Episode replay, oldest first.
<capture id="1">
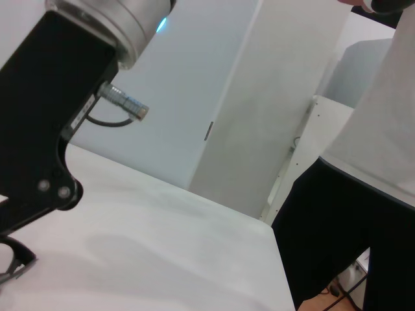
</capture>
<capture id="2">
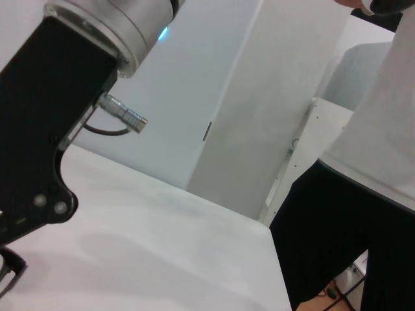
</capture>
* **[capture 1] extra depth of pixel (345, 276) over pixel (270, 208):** 0.43 m
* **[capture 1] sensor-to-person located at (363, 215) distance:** 0.83 m
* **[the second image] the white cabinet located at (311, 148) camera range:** 1.72 m
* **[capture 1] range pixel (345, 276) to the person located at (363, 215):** 1.58 m
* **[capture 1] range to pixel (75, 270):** 0.38 m
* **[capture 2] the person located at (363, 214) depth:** 0.83 m
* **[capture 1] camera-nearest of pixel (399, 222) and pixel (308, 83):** pixel (399, 222)
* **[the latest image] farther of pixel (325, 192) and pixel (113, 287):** pixel (325, 192)
